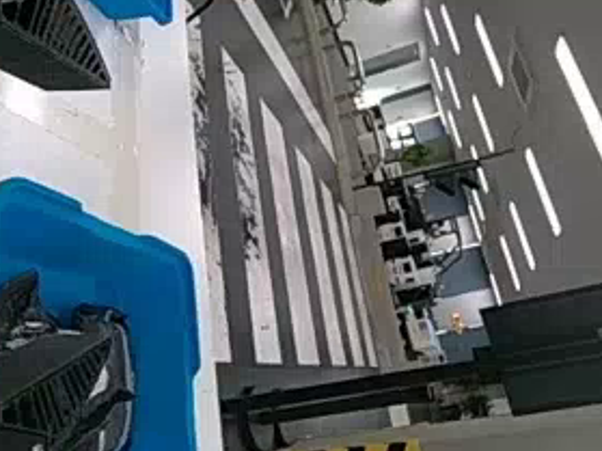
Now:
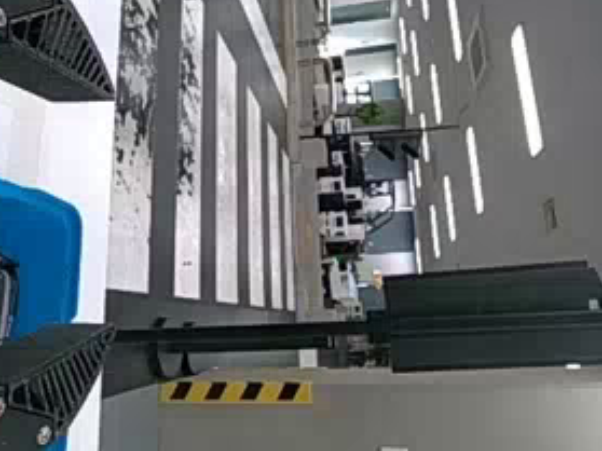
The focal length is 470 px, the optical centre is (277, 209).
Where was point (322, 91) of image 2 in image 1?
[366, 141]
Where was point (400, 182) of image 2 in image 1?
[462, 218]
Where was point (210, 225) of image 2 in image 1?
[281, 286]
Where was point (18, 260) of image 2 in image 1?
[128, 312]
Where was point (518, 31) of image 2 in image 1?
[561, 42]
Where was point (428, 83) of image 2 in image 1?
[472, 113]
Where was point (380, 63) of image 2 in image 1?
[418, 105]
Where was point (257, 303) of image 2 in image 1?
[339, 362]
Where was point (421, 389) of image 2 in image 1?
[546, 434]
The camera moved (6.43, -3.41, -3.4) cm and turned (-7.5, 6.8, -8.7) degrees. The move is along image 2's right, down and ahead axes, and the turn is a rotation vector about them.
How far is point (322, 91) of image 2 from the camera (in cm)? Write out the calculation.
In image 1: (366, 141)
Lens distortion: small
With the camera's turn undone = (366, 141) rotated by (7.5, -6.8, 8.7) degrees = (325, 89)
Parallax in x = 325 − 322 = 3 px, too small to triangulate
Estimated depth ≈ 900.3 cm
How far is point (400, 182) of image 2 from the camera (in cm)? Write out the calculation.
In image 1: (462, 218)
Lens distortion: small
With the camera's turn undone = (462, 218) rotated by (7.5, -6.8, 8.7) degrees = (402, 180)
Parallax in x = 402 − 400 = 2 px, too small to triangulate
Estimated depth ≈ 985.7 cm
